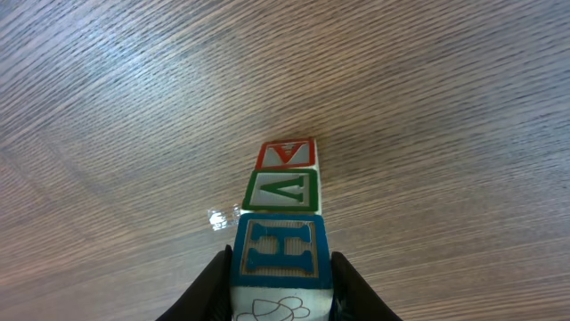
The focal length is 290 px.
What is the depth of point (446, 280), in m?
0.206
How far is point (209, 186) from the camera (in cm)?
18.3
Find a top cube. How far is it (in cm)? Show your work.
Position in the image: (283, 154)
Endpoints: (260, 154), (316, 152)
Size in the image = √((316 − 260)² + (154 − 152)²) = 56 px
True size ≈ 2.9 cm
Depth = focal length × true size / size in the image = 290 × 2.9 / 56 = 15.0 cm
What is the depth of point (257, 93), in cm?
15.0
